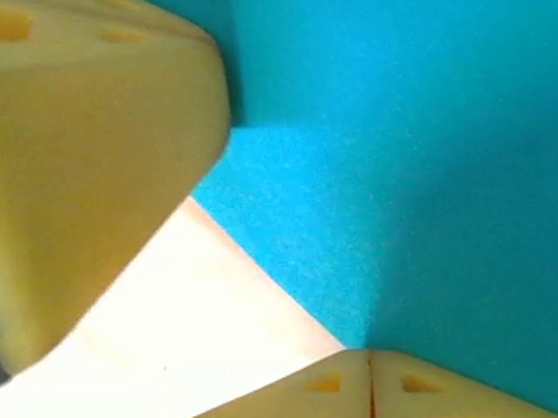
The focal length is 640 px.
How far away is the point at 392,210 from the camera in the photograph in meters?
0.079

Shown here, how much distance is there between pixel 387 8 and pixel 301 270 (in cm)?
4.2

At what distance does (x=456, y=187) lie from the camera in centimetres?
7.2

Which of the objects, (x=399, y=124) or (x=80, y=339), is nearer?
(x=399, y=124)

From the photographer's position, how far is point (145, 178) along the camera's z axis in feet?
0.252

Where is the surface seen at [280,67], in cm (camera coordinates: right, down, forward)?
(0.0, -1.8, 8.0)

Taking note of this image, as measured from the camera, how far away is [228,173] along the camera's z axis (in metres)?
0.095

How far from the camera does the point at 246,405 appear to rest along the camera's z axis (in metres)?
0.078

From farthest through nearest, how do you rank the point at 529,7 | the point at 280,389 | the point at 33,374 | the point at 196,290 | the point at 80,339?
the point at 33,374
the point at 80,339
the point at 196,290
the point at 280,389
the point at 529,7

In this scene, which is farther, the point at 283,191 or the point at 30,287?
the point at 283,191

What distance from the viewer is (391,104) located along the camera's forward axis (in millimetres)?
72

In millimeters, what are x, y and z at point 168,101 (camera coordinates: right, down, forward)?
(-13, -13, 76)

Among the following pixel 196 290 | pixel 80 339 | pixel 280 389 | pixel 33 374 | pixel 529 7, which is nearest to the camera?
pixel 529 7

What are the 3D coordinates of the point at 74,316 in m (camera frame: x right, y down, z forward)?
(-0.022, 0.011, 0.074)

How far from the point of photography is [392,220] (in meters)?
0.079

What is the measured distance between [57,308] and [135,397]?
0.078 m

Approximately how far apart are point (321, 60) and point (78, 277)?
36 millimetres

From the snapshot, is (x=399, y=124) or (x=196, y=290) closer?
(x=399, y=124)

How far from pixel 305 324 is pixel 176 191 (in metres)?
0.032

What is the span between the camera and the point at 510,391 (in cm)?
8.0

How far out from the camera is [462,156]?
69 millimetres

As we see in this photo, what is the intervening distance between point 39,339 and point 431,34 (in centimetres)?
5.2
